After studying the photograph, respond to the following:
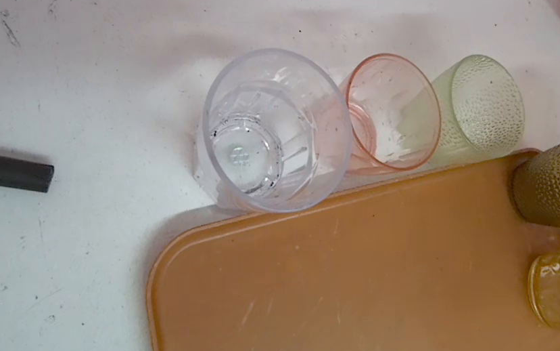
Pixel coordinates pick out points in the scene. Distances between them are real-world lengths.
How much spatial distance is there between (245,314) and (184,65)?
0.161m

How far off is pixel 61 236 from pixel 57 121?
2.48 inches

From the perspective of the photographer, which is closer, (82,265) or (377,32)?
(82,265)

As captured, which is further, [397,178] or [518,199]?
[518,199]

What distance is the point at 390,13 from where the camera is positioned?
39.0 cm

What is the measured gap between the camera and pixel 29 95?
289mm

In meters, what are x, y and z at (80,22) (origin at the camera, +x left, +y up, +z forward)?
(0.125, 0.093, 0.303)

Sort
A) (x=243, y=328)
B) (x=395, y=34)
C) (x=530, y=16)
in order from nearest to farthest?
(x=243, y=328)
(x=395, y=34)
(x=530, y=16)

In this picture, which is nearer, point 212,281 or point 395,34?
point 212,281

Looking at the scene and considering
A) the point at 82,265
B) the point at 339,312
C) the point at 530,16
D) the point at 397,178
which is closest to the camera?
the point at 82,265

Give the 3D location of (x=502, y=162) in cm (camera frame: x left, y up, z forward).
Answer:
(-21.1, 1.1, 40.4)

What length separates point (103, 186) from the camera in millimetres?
295

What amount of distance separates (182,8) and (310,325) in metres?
0.225

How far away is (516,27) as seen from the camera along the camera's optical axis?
17.52 inches

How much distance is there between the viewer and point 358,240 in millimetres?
343

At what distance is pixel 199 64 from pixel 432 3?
0.767ft

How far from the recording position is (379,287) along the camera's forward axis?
34.2 centimetres

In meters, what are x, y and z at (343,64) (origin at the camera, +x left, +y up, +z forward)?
(-0.054, 0.086, 0.365)

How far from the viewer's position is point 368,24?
1.247 ft

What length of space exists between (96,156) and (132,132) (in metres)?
0.025

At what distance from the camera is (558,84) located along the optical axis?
0.455m

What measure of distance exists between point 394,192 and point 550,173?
0.134 m

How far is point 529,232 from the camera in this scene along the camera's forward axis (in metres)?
0.403
